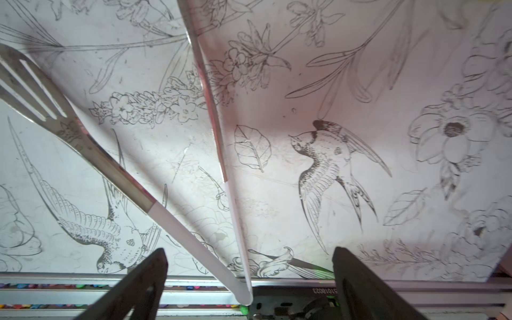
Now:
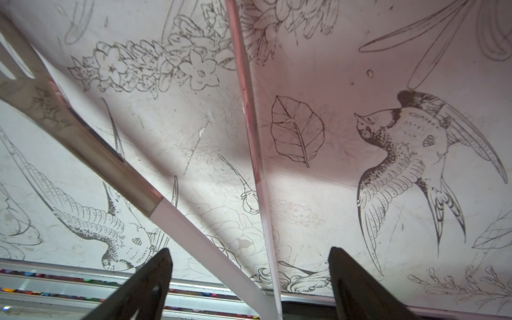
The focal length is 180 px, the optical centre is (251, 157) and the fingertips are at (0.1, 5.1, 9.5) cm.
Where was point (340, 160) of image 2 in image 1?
[283, 166]
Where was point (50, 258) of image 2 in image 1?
[46, 266]
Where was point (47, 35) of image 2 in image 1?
[76, 88]
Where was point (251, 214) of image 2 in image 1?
[224, 211]
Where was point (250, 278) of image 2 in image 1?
[227, 268]
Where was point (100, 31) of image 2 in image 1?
[116, 85]
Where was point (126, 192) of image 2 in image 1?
[130, 195]
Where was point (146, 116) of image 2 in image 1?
[145, 140]
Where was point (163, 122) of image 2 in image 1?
[157, 144]
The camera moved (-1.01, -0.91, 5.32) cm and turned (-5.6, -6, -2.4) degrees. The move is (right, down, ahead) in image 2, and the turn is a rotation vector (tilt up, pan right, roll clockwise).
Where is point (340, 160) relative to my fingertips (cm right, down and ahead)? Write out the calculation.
Match in image 1: (283, 166)
Lens distortion: small
Corrected for the turn = (283, 166) rotated by (5.6, 6, 2.4) degrees = (303, 150)
Shift in x = 303 - 340 = -37 px
Pixels from centre = 303 - 251 = 52 px
Depth = (focal length * move right - pixels from centre * move ahead) / shift = (180 * (-1.01) - 52 * 5.32) / (-37) = (-181.8 - 276.64) / (-37) = -458.44 / (-37) = 12.4 cm
Right of the camera = (x - centre x) * depth / focal length = (340 - 251) * 12.4 / 180 = 6.1 cm
Down from the camera = (y - centre y) * depth / focal length = (160 - 157) * 12.4 / 180 = 0.2 cm
Offset = (right, down, depth) - fingertips = (6.1, 0.2, 12.4) - (0.1, 5.1, 9.5) = (6.0, -4.9, 2.9) cm
Would the fingertips close on that exact spot? no
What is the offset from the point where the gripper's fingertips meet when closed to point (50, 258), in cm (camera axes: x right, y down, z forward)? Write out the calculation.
Match in image 1: (46, 266)
Lens distortion: small
Corrected for the turn = (46, 266) rotated by (5.6, 6, 2.4) degrees = (89, 227)
Shift in x = 89 - 50 = 39 px
Pixels from centre = 89 - 251 = -162 px
Depth = (focal length * move right - pixels from centre * move ahead) / shift = (180 * (-1.01) - (-162) * 5.32) / 39 = (-181.8 - (-861.84)) / 39 = 680.04 / 39 = 17.4 cm
Right of the camera ≈ -19.5 cm
Down from the camera ≈ 9.2 cm
Offset = (right, down, depth) - fingertips = (-19.5, 9.2, 17.4) - (0.1, 5.1, 9.5) = (-19.6, 4.1, 7.9) cm
Would the fingertips close on that exact spot? no
